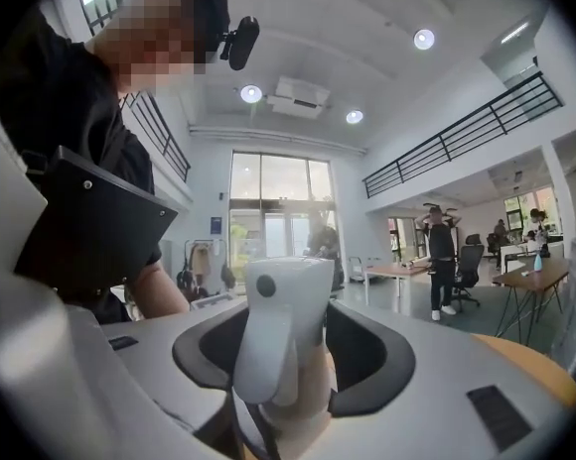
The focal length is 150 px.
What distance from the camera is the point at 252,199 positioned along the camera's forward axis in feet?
15.934

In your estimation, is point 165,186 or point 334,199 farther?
point 334,199

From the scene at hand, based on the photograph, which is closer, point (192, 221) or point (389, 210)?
point (192, 221)

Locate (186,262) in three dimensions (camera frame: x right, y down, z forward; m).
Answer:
(-2.840, 0.918, 3.722)

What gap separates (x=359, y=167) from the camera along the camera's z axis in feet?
19.085

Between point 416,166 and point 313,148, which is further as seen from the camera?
point 313,148

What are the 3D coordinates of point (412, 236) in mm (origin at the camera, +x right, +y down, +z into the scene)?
(6392, 392, 6321)

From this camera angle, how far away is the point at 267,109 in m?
4.075

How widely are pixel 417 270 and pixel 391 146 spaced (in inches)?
178.67

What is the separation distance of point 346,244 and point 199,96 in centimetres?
682.8

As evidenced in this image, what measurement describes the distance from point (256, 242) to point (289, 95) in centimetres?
460.4

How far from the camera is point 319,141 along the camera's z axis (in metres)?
4.902

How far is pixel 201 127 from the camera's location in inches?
151.75

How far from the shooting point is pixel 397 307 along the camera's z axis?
2410mm

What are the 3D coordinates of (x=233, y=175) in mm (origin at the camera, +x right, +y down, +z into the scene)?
(-1845, -1821, 4748)

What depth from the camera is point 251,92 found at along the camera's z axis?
3.026 m

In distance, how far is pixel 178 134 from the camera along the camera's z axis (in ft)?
10.241

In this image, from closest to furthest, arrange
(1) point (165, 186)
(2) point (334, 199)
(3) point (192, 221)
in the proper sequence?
1. (1) point (165, 186)
2. (3) point (192, 221)
3. (2) point (334, 199)

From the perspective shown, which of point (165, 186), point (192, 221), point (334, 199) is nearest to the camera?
point (165, 186)

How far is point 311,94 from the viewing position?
337.3cm

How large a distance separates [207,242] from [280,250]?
7.496 ft

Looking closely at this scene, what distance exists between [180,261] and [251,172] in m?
3.642

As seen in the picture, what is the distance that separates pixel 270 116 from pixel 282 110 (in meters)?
0.665
